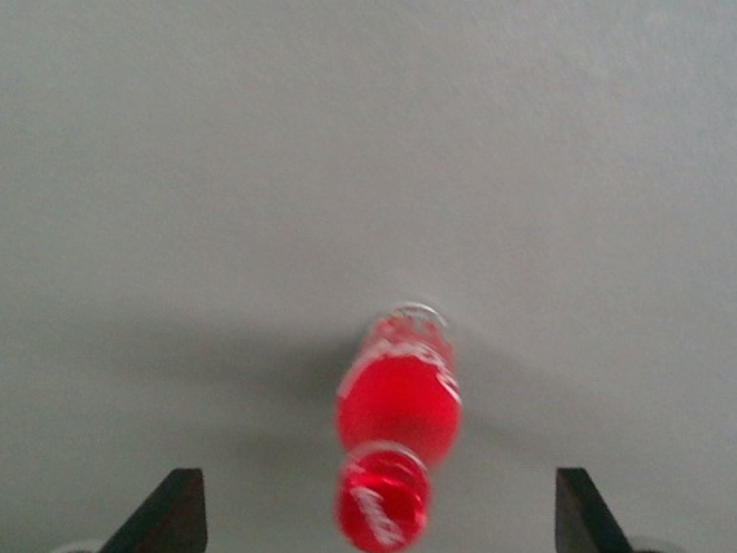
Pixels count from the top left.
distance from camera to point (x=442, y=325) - 14 in
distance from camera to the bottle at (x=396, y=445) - 7 in
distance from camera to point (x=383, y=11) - 13 in
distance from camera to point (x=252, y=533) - 15 in
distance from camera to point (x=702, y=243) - 13 in
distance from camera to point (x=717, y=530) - 14 in
